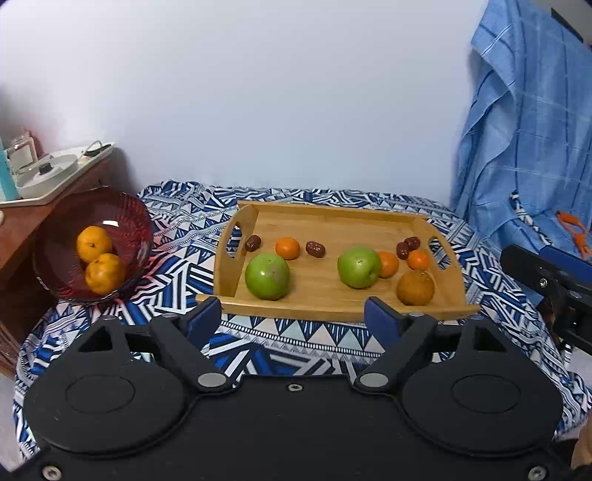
From where the picture was taken, the surface at 426,105 is about 59 centimetres away.
The surface at 382,7 appears at a camera distance of 45 centimetres.
The range from the camera to the surface at 163,59 is 49 centimetres.
The surface at 284,26 has a depth from the camera of 48 centimetres.
